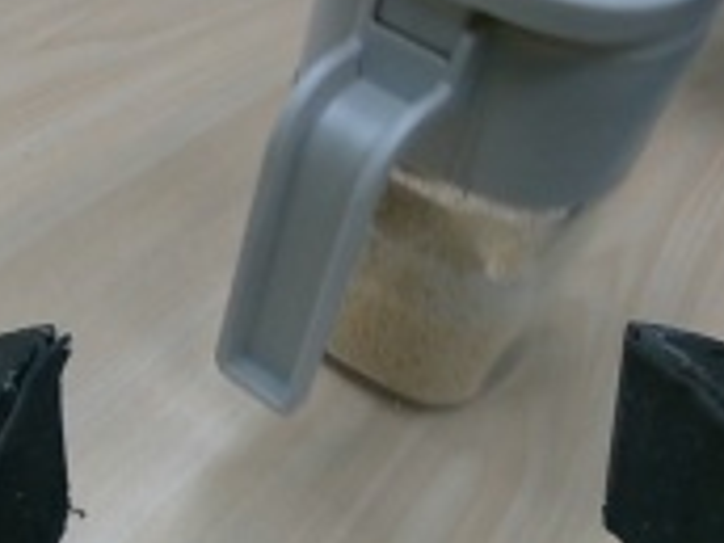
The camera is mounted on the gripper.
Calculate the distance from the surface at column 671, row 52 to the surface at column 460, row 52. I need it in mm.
~41 millimeters
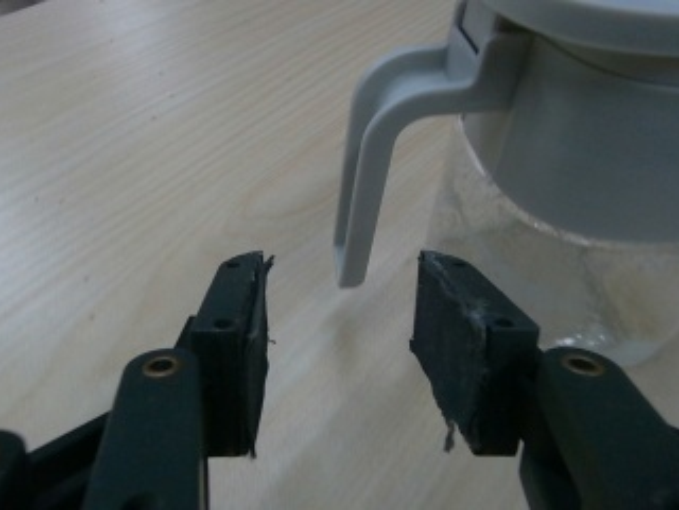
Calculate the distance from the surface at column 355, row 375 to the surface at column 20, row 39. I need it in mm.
~365 millimeters
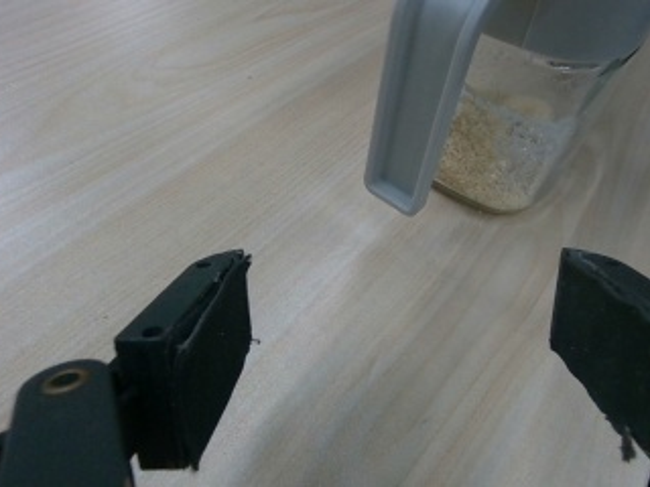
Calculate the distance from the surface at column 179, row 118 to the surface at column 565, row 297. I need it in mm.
~180 millimeters
